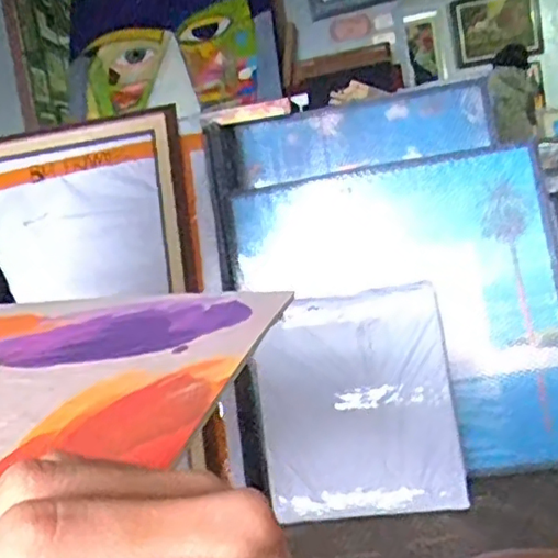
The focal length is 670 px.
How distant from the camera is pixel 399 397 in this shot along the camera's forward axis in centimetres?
168.0

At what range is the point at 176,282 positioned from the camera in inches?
67.91

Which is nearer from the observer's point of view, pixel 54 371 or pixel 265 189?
pixel 54 371

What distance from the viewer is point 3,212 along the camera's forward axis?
6.127ft

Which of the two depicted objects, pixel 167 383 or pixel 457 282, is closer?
pixel 167 383

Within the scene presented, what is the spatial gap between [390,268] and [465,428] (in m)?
0.500

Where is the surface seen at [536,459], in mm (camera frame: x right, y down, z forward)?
(638, 447, 1692)

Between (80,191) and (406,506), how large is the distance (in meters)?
1.180

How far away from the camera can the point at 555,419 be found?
169.2 centimetres

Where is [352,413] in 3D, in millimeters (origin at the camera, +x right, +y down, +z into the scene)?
(179, 330, 1666)

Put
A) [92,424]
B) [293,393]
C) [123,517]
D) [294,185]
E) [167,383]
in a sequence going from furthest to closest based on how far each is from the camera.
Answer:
[294,185]
[293,393]
[167,383]
[92,424]
[123,517]

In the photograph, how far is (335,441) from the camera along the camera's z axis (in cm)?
167.1

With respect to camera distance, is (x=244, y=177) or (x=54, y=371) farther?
(x=244, y=177)

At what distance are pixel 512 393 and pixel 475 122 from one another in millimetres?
753

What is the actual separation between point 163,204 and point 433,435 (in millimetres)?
909

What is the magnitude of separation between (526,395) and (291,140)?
3.137 ft

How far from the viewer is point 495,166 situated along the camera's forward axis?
68.70 inches

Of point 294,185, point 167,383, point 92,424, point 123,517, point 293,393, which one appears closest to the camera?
point 123,517

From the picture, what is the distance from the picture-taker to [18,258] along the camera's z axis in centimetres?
179.8

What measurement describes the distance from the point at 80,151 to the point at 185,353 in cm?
158.9

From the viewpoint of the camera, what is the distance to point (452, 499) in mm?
1615

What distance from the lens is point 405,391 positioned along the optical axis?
168.4cm

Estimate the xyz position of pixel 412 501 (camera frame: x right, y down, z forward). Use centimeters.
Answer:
(31.9, 53.2, 162.8)
